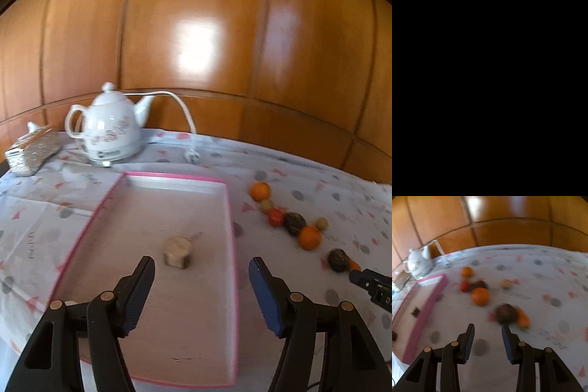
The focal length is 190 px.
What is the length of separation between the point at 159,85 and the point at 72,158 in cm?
31.6

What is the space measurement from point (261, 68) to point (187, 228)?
448 millimetres

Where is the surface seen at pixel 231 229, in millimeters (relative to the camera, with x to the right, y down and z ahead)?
(44, 41, 222)

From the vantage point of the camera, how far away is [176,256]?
19.1 centimetres

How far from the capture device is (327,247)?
25.3 cm

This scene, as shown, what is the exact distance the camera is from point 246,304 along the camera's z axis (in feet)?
0.565

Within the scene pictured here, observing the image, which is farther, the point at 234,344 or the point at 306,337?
the point at 234,344

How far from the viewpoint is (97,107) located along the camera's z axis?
33.9 centimetres

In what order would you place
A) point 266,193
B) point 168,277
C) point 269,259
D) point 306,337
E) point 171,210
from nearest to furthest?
point 306,337, point 168,277, point 269,259, point 171,210, point 266,193

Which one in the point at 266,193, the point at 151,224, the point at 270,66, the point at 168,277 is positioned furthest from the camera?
the point at 270,66

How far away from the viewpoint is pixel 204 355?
0.124 m

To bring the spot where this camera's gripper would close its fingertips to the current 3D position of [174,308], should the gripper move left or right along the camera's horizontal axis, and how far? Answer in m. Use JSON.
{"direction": "left", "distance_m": 0.026}

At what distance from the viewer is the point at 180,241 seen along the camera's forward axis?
0.206 m

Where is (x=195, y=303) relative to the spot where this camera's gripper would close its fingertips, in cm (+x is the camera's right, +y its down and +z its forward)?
(-0.4, 6.7, 4.3)

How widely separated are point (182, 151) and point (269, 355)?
0.456 meters

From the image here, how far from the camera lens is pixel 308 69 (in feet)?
1.150

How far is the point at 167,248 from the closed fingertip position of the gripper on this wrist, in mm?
81

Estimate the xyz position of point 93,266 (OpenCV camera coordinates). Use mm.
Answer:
(-128, 83, 191)

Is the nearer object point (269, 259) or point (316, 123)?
point (269, 259)

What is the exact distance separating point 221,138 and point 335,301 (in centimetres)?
45.9

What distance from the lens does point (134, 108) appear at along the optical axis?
388 millimetres

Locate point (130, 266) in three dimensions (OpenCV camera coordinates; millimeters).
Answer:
(-79, 82, 199)

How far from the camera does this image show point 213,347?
0.131m

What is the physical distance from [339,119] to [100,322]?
66.7 cm

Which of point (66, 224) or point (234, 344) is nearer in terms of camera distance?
point (234, 344)

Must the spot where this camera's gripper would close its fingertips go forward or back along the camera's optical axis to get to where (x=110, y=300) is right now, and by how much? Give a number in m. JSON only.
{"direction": "back", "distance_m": 0.063}

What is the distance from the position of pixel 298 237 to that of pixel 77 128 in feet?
2.148
